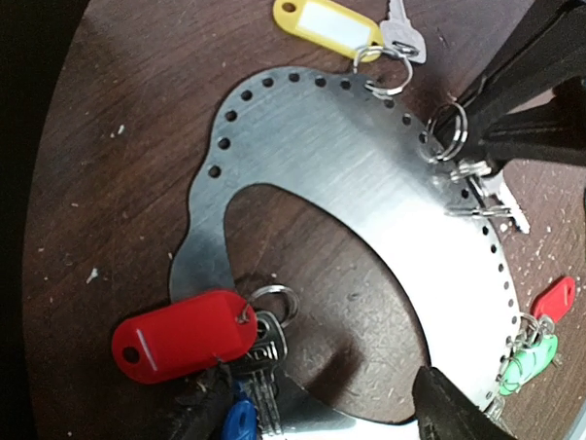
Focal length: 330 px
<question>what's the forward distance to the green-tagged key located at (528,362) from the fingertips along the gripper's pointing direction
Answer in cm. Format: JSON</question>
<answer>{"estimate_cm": 3.2}</answer>
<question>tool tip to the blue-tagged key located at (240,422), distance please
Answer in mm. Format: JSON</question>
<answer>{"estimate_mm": 30}</answer>
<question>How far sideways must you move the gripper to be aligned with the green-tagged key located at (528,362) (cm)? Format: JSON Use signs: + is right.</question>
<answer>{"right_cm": 11.0}</answer>
